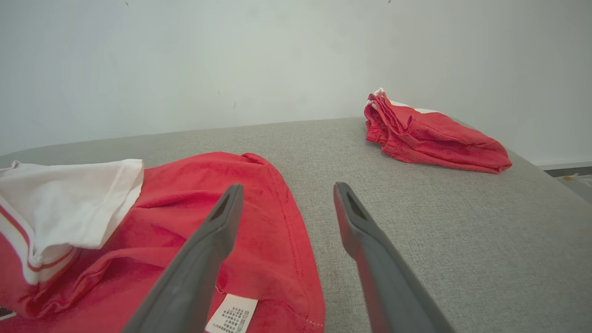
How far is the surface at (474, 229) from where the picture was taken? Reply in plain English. Around 8.3 in.
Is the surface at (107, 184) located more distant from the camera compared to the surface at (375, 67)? No
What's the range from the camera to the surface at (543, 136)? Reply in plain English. It's 26.4 in away.
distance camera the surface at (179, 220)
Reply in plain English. The camera is 7.4 in from the surface at (179, 220).
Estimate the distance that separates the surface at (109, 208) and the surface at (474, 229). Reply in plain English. Around 13.3 in.
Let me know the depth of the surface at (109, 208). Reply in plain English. 7.8 in or so.
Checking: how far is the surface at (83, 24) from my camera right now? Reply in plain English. The camera is 19.1 in from the surface at (83, 24).
